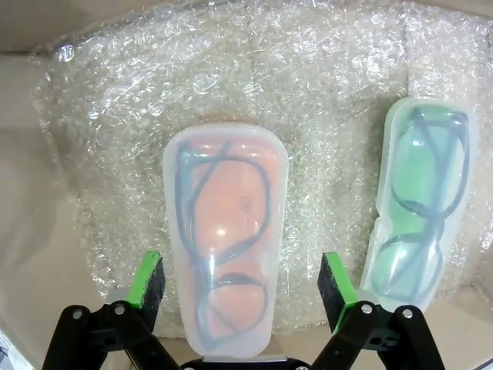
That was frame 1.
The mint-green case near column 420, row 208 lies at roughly 5.7 inches from the camera.
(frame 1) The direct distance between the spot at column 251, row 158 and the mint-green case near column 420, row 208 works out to 4.2 inches.
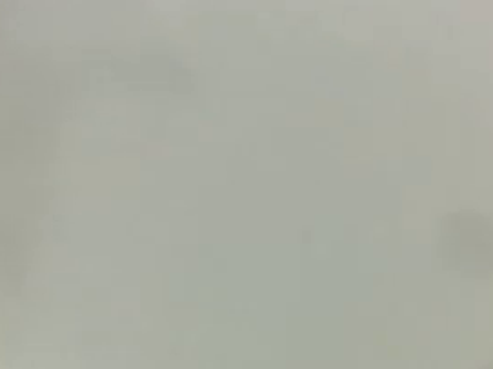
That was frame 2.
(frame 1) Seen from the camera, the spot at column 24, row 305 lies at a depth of 4.1 inches.
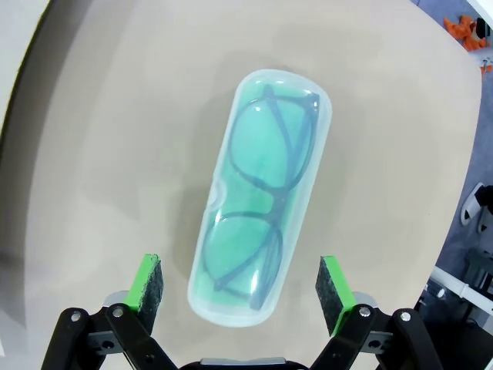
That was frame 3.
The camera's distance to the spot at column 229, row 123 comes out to 6.9 inches.
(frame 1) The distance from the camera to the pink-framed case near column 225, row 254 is 6.5 inches.
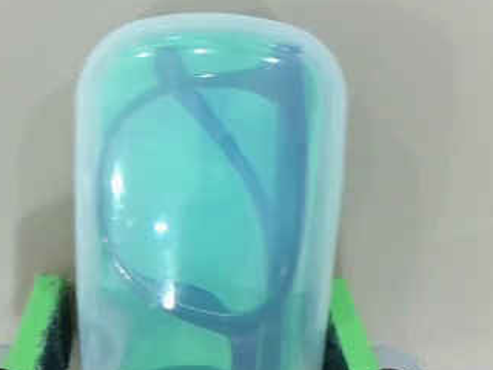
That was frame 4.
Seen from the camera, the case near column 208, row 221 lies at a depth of 5.0 inches.
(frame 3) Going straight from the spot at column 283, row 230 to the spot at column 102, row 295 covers 5.8 inches.
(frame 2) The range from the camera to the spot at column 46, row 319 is 19.3 inches.
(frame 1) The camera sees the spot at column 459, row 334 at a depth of 6.5 inches.
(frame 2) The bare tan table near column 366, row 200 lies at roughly 18.7 inches from the camera.
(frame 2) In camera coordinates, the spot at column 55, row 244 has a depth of 19.7 inches.
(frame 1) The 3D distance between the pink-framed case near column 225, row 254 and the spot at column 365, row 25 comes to 6.1 inches.
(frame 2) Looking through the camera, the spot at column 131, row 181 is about 19.7 inches away.
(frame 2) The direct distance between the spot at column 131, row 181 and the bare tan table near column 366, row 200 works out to 7.0 inches.
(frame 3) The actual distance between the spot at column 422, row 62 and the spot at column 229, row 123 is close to 7.2 inches.
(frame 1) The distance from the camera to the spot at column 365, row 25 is 4.8 inches.
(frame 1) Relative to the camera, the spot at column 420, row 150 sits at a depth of 5.3 inches.
